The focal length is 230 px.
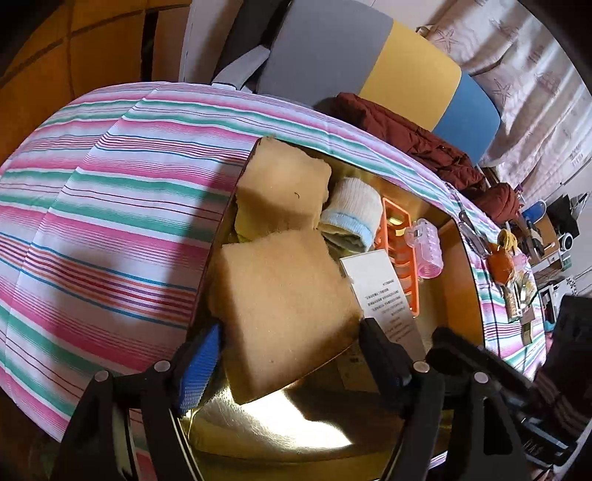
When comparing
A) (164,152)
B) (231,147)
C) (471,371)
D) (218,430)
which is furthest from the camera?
(231,147)

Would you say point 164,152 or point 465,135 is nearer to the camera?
point 164,152

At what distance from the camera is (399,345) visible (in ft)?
0.28

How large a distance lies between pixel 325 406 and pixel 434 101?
3.552 ft

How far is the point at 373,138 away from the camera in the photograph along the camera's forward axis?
0.38m

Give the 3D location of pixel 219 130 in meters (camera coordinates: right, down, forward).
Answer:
(-0.096, -0.171, 0.258)

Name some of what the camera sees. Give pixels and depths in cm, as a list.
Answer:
- tin (458, 259): 23.2 cm

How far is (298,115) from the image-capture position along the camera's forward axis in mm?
331

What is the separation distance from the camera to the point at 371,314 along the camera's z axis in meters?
0.14

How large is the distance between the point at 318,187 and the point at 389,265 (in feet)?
0.27

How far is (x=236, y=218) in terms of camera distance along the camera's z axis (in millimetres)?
174

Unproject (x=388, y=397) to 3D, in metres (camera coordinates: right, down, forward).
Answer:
(0.037, 0.052, 0.069)

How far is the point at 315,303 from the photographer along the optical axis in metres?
0.12

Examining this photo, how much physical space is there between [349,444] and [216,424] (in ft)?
0.36

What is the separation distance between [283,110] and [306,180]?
0.24 metres

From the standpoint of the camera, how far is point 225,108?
11.26 inches

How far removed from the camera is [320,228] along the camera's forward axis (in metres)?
0.21

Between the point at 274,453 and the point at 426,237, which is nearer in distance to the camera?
the point at 274,453
